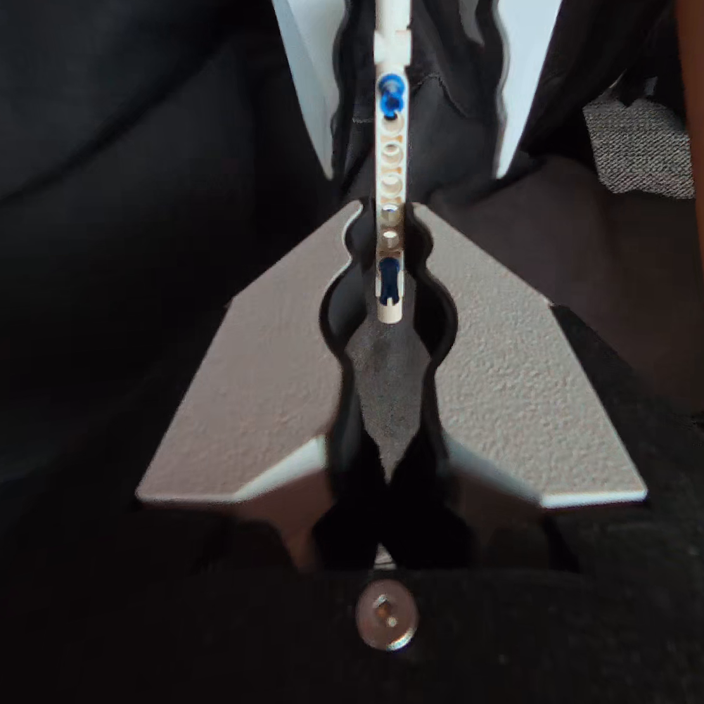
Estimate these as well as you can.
Prompt: How far is it from the point at 651,9 over to the point at 291,152, in inches? Leave out the unit.
Response: 10.5

Prompt: When you look at this picture and think about how far things are from the camera, which would you say is nearer, the white lego beam @ 391,180 or the point at 136,129?
Response: white lego beam @ 391,180

Prompt: If I'm looking through this camera, how far away is the point at 291,152, in inches? Leave out the unit.
Response: 7.5

Prompt: Give me the range from the camera to the point at 207,267. Use inches. Leave out the unit.
Response: 7.2

Prompt: How much is the distance from the point at 151,394 to the white lego beam @ 391,180, in inches? Leave out the unit.
Response: 3.0

